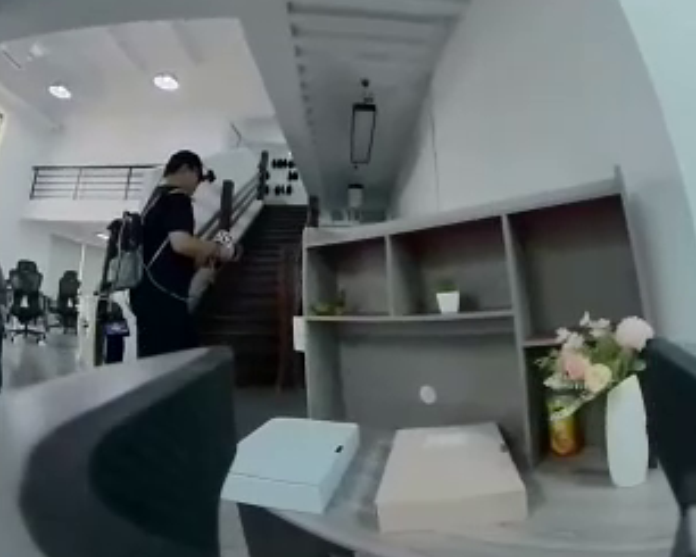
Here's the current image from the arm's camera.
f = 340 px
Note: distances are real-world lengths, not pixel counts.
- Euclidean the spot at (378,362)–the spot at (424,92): 2566 millimetres
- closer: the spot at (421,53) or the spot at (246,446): the spot at (246,446)
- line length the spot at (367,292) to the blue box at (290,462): 526 millimetres
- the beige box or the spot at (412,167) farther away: the spot at (412,167)
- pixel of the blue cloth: no blue cloth in this image
